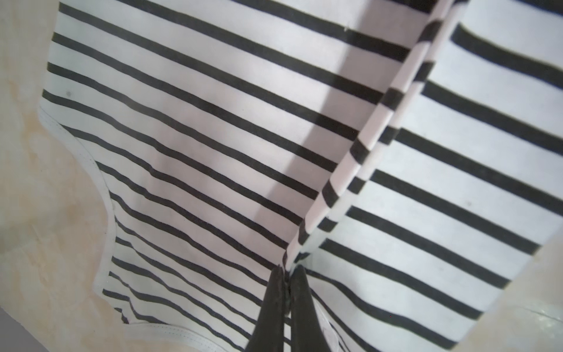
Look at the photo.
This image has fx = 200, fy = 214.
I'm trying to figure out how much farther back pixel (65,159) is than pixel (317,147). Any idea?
6.9 cm

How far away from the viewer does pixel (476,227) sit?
7.6 cm

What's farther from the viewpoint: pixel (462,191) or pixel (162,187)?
Pixel (162,187)

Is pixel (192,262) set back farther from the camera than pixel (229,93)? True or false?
True

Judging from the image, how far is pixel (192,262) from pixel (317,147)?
12.8 cm

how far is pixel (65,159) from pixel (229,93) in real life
16.9 cm

